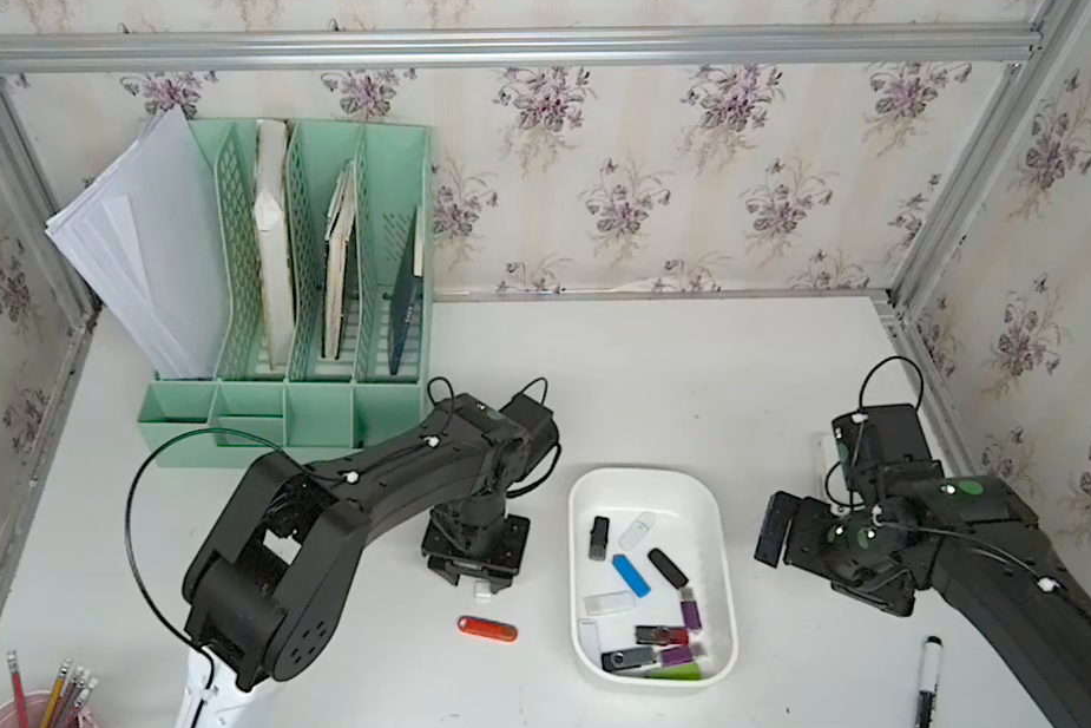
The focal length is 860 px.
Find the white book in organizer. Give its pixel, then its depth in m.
(270, 211), 0.940 m
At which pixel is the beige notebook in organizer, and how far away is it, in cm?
(339, 280), 104.3 cm
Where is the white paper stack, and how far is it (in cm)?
(145, 233), 96.5 cm
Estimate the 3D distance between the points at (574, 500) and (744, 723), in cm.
27.8
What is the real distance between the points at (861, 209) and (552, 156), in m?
0.435
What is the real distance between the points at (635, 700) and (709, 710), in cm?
7.4
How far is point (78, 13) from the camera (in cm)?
94.8
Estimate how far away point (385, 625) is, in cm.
92.6
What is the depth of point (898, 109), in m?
1.070
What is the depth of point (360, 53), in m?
0.980
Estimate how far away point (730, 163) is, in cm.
112.6
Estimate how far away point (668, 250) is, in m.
1.232
